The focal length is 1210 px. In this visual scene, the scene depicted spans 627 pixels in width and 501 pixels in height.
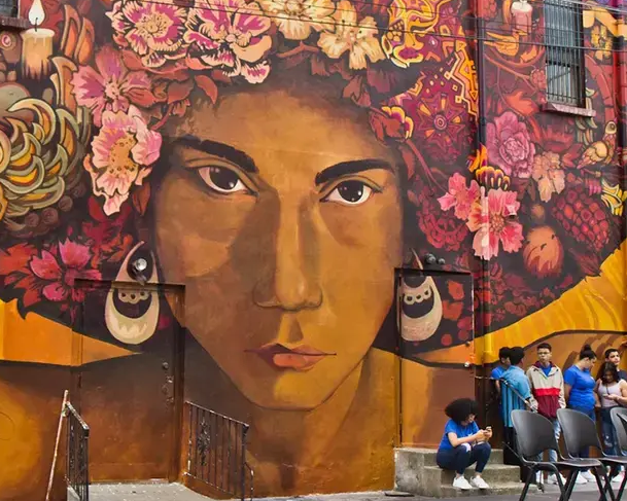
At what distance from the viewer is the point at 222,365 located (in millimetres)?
14253

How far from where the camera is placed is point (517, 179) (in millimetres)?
16824

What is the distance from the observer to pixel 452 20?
53.8ft

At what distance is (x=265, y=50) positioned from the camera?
48.4 ft

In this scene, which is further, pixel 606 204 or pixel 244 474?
pixel 606 204

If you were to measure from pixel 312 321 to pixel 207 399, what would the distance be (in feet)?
5.43

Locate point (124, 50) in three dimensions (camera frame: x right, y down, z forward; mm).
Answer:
(-2168, -2285, 13691)

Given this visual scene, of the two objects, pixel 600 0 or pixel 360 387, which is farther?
pixel 600 0

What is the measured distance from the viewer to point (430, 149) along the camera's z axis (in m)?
16.0

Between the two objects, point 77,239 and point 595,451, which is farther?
point 595,451

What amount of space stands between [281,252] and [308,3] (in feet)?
10.4

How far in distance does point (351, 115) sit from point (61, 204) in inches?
162

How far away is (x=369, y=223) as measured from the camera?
1538 centimetres

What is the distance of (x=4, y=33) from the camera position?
12902 millimetres

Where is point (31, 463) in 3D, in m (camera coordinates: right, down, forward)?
(-2.98, 2.25, 12.81)

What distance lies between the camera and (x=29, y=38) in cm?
1305

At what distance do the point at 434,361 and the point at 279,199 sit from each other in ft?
10.1

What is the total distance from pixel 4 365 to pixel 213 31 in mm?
4660

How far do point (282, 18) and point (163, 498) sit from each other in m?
5.94

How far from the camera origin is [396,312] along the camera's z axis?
51.3ft

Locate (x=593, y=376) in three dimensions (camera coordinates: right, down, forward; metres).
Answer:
(3.81, 1.70, 17.07)
